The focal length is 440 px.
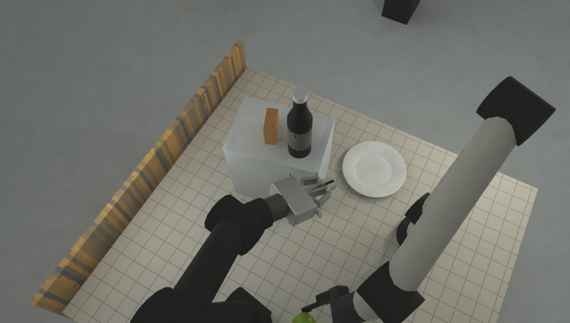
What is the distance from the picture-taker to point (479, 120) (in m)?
2.312

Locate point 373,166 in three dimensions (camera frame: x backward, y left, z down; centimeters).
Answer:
(-141.9, -28.5, 1.6)

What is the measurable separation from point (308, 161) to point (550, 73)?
2007 mm

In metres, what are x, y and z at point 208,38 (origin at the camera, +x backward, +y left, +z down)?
(-2.639, 0.457, -0.739)

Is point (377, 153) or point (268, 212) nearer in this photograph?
point (268, 212)

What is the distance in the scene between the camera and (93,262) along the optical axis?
129.3 centimetres

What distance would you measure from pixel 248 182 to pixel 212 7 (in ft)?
6.011

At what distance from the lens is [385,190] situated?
1.370m

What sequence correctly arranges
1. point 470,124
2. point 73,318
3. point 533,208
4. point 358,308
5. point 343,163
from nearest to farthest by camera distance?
point 358,308 < point 73,318 < point 343,163 < point 533,208 < point 470,124

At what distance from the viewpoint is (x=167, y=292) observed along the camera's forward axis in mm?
675

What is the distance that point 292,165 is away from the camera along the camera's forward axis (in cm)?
111.7

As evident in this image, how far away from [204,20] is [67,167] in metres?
1.185

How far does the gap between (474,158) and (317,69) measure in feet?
5.873

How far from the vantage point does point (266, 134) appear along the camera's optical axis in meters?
1.108

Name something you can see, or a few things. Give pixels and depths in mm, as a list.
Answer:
- plate (374, 169): 1414 mm
- bottle (299, 126): 1000 mm
- box (271, 126): 1088 mm

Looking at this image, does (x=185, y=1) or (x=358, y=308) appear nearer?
(x=358, y=308)

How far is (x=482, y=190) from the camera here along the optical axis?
80.0 cm

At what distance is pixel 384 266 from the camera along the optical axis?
83.8 cm
